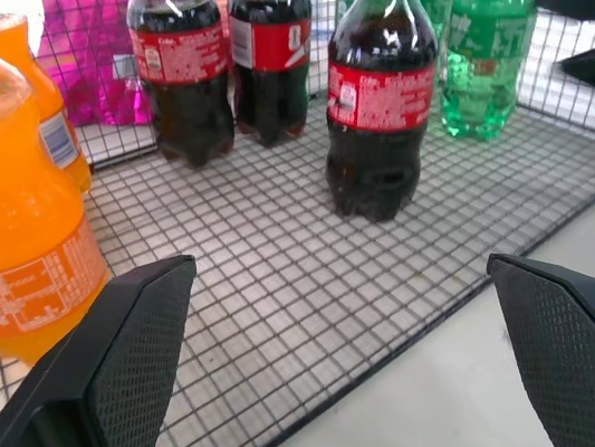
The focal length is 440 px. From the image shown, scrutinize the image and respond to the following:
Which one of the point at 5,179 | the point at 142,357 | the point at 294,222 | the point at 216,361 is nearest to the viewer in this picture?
the point at 142,357

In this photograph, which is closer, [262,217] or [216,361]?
[216,361]

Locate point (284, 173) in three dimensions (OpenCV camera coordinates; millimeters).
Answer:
(-10, -38, 342)

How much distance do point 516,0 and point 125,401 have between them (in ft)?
1.14

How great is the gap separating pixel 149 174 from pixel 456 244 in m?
0.23

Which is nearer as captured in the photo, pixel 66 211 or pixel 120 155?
pixel 66 211

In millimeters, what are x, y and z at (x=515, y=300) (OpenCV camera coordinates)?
(46, 16, 91)

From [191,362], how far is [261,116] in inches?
8.04

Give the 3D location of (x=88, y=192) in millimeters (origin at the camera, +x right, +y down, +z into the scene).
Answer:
(-154, -23, 324)

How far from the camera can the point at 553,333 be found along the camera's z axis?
78 millimetres

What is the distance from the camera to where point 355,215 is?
0.30 metres

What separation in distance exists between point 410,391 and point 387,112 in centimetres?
14.4

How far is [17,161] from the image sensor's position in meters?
0.16

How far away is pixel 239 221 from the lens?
295 millimetres

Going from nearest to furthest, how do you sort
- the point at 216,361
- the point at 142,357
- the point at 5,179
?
the point at 142,357
the point at 5,179
the point at 216,361

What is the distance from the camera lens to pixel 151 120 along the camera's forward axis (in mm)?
327

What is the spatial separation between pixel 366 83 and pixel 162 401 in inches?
7.78

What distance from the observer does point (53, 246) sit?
17.6 centimetres

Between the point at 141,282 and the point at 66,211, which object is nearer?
the point at 141,282

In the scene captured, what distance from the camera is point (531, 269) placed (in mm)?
87

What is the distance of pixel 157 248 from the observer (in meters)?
0.28

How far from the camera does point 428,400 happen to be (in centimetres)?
19.2

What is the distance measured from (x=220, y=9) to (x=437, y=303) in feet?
0.81
